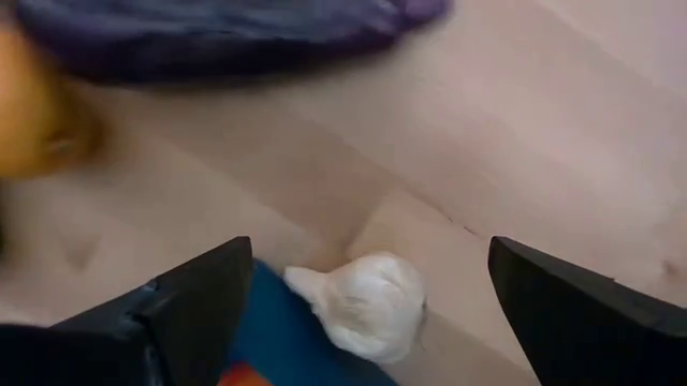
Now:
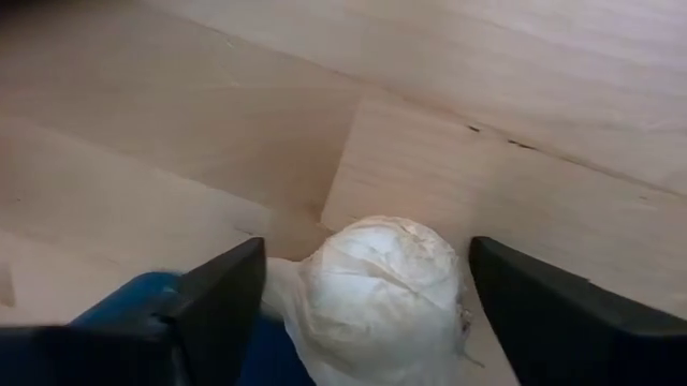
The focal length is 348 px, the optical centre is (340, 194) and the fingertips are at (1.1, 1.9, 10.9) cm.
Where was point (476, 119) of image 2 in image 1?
[451, 214]
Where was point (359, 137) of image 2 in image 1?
[385, 208]
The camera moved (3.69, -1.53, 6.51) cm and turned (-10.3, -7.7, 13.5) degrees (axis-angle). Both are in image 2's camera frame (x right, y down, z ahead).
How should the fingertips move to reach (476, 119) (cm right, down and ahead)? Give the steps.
Match in image 1: (451, 214)
Lens distortion: small
With the camera's turn undone = (451, 214) rotated by (10.3, 7.7, -13.5) degrees = (501, 117)
Disparity in x = 501 - 476 = 25 px
Pixels from centre = 501 - 340 = 161 px
Depth = (focal length * move right - pixels from centre * move ahead) / disparity = (348 * 3.69 - 161 * 6.51) / 25 = (1284.12 - 1048.11) / 25 = 236.01 / 25 = 9.4 cm
Right of the camera = (x - centre x) * depth / focal length = (476 - 340) * 9.4 / 348 = 3.7 cm
Down from the camera = (y - centre y) * depth / focal length = (119 - 194) * 9.4 / 348 = -2.0 cm
Offset = (right, down, depth) - fingertips = (3.7, -2.0, 9.4) - (1.1, 1.9, 10.9) = (2.6, -3.9, -1.5) cm
If I closed now, would that point be between the fingertips? no
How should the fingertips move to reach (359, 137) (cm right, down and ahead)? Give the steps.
Match in image 1: (385, 208)
Lens distortion: small
With the camera's turn undone = (385, 208) rotated by (10.3, 7.7, -13.5) degrees = (429, 128)
Disparity in x = 429 - 359 = 70 px
Pixels from centre = 429 - 340 = 89 px
Depth = (focal length * move right - pixels from centre * move ahead) / disparity = (348 * 3.69 - 89 * 6.51) / 70 = (1284.12 - 579.39) / 70 = 704.73 / 70 = 10.1 cm
Right of the camera = (x - centre x) * depth / focal length = (359 - 340) * 10.1 / 348 = 0.6 cm
Down from the camera = (y - centre y) * depth / focal length = (137 - 194) * 10.1 / 348 = -1.7 cm
Offset = (right, down, depth) - fingertips = (0.6, -1.7, 10.1) - (1.1, 1.9, 10.9) = (-0.5, -3.6, -0.8) cm
If I closed now, would that point be between the fingertips? no
